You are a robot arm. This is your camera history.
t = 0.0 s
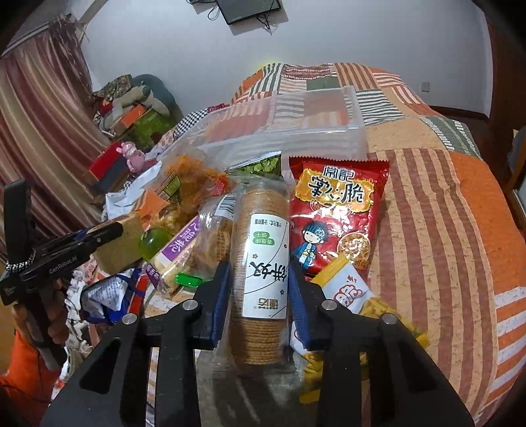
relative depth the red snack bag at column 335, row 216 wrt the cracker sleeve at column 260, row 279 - 4.0cm
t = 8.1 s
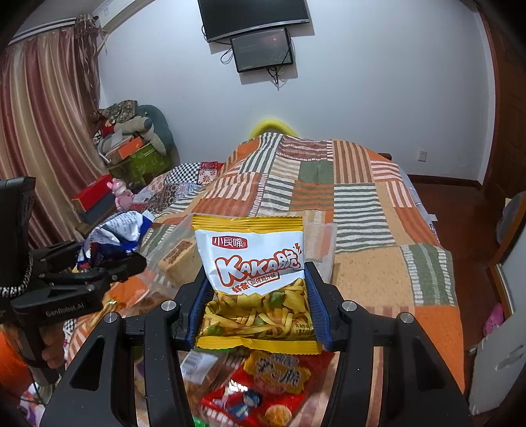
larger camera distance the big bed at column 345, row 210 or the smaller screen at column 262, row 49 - the smaller screen
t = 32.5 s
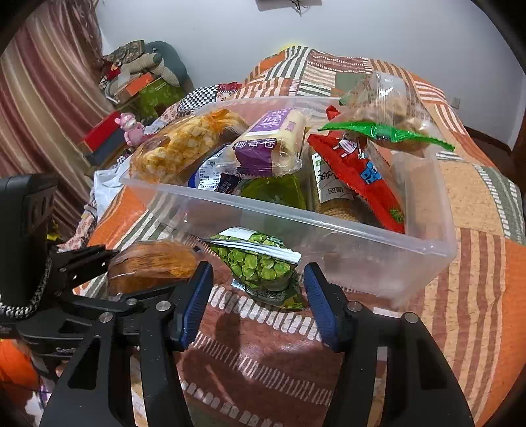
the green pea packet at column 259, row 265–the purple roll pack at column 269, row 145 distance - 6.5cm
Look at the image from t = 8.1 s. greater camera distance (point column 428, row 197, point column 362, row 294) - point column 428, row 197
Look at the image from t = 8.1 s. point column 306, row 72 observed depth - 110.9cm
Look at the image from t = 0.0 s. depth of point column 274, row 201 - 12.1cm
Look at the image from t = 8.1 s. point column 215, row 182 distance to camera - 67.0cm
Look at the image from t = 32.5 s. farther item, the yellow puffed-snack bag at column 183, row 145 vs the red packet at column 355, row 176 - the yellow puffed-snack bag
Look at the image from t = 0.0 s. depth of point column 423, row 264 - 11.3cm
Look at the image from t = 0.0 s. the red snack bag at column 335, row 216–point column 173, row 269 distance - 14.6cm
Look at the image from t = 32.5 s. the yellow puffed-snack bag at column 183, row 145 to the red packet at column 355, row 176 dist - 12.8cm
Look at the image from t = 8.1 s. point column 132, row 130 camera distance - 139.1cm
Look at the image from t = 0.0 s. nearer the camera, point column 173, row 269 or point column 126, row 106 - point column 173, row 269
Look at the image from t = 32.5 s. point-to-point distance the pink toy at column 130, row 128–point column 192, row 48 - 92.6cm
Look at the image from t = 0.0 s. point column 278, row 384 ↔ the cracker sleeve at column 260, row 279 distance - 7.3cm
